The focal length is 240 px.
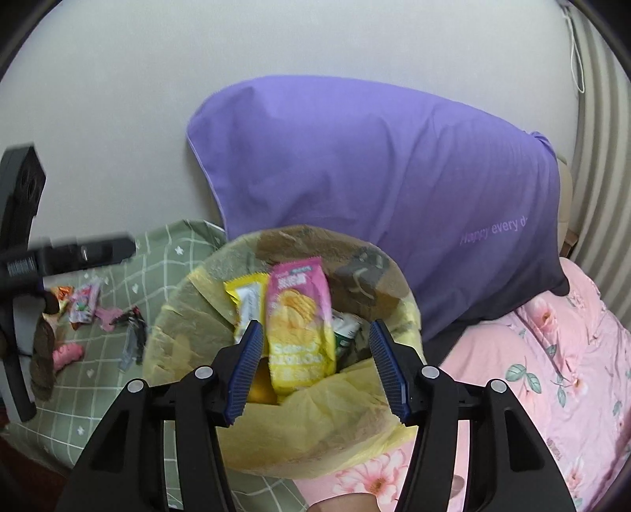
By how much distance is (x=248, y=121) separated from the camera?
286mm

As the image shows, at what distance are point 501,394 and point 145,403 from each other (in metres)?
0.12

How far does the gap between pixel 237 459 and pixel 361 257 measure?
0.18 m

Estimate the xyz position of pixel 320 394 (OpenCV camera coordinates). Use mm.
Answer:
(3, 69, 116)

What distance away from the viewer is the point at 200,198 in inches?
15.63

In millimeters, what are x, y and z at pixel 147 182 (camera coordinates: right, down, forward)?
(-300, -146, 343)

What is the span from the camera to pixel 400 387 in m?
0.07

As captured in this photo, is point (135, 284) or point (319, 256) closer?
point (319, 256)

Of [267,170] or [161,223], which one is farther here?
[161,223]

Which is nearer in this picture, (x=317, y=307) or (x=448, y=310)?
(x=317, y=307)

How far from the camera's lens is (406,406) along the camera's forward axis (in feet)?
0.21

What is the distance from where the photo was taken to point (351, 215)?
1.045 feet

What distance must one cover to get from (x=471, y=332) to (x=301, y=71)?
25.00 inches

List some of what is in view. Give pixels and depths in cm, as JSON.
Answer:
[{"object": "pink-and-yellow chip packet", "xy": [300, 327], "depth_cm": 19.5}, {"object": "yellow plastic trash bag", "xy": [327, 429], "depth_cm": 10.1}]

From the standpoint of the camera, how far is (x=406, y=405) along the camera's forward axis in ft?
0.21

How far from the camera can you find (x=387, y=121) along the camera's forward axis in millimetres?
298

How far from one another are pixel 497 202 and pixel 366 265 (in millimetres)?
435

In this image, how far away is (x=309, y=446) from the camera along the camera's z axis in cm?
9.6
